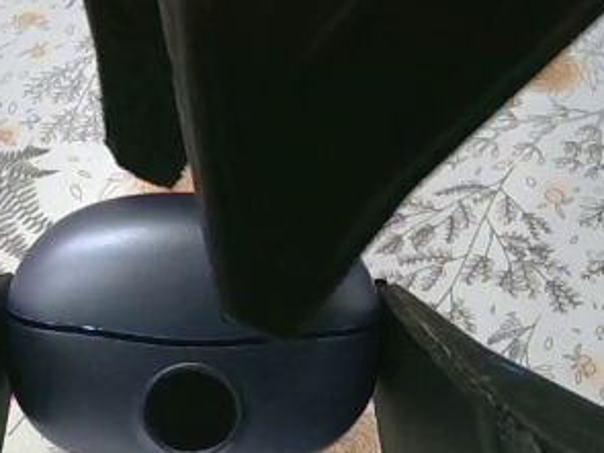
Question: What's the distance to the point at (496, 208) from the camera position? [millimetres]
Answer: ~416 mm

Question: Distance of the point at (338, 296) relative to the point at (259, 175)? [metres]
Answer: ~0.04 m

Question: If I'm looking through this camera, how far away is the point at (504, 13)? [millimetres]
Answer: ~96 mm

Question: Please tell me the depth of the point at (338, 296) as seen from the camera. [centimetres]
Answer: ~13 cm

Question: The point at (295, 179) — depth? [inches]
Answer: ~4 in

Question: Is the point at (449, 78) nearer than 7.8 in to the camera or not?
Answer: yes

